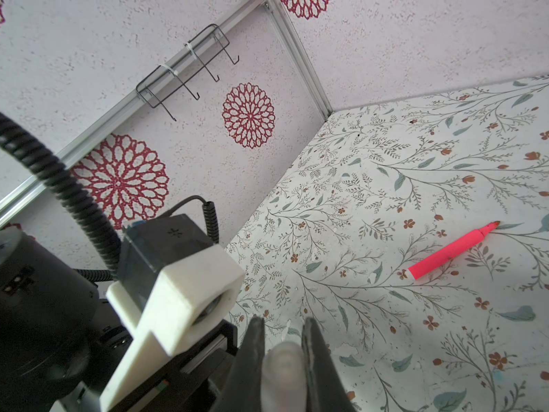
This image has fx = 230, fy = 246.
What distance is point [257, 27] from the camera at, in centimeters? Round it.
Depth: 64 centimeters.
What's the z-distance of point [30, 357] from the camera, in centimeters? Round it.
13 centimeters.
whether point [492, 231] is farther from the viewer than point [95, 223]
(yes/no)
yes
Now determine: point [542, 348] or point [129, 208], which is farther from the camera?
My answer is point [129, 208].
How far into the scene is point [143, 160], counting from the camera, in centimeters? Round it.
Around 55 centimeters.
